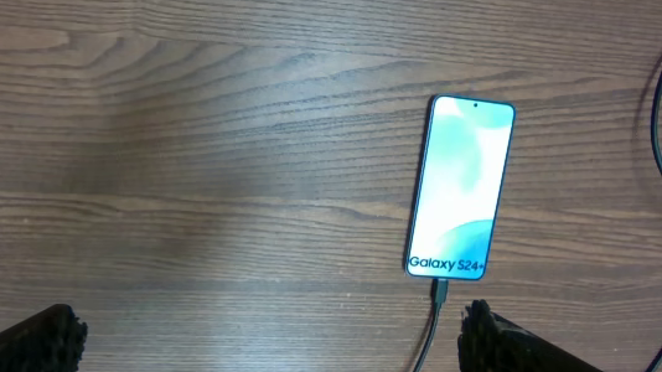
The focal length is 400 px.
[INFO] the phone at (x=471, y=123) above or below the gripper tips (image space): Above
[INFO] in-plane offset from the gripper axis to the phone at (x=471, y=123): Right by 6.5 inches and down by 1.1 inches
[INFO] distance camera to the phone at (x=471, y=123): 13.2 inches
